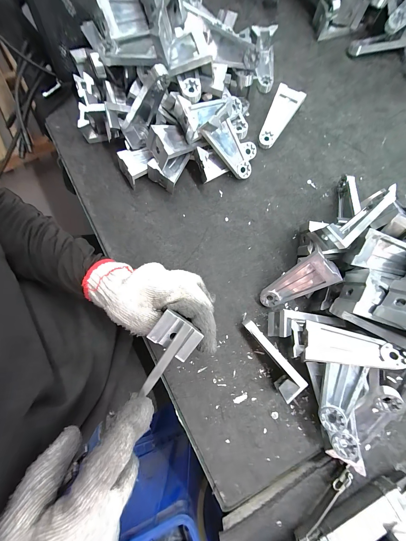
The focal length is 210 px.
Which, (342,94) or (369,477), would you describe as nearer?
(369,477)

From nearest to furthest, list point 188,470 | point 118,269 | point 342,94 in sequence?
point 118,269 → point 342,94 → point 188,470

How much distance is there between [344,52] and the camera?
1.228 ft

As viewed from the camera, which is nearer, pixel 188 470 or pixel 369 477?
pixel 369 477

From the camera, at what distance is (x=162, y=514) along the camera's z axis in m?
0.41

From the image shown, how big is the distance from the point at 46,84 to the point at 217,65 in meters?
0.28

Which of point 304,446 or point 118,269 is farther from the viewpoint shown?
point 304,446

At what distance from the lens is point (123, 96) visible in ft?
1.05

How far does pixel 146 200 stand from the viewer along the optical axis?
12.61 inches

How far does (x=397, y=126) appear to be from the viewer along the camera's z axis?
0.34 meters

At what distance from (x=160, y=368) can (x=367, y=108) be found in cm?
51.2

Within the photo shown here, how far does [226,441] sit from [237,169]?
0.37 m

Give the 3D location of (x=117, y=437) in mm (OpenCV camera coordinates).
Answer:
(-63, 123, 153)

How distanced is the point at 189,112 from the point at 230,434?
1.337 ft

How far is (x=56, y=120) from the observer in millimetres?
348

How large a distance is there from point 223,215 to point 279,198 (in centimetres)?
9.2

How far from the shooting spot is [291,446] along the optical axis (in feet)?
0.84

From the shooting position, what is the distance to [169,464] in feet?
1.85

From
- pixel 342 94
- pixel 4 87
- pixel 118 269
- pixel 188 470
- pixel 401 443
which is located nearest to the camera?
pixel 118 269

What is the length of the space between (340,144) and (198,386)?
0.43 meters

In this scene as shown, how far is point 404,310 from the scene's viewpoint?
0.20 metres

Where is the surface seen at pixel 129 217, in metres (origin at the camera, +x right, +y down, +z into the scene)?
(-0.110, -0.080, 0.314)

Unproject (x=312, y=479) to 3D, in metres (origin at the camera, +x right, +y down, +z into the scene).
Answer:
(0.129, 0.247, 0.245)
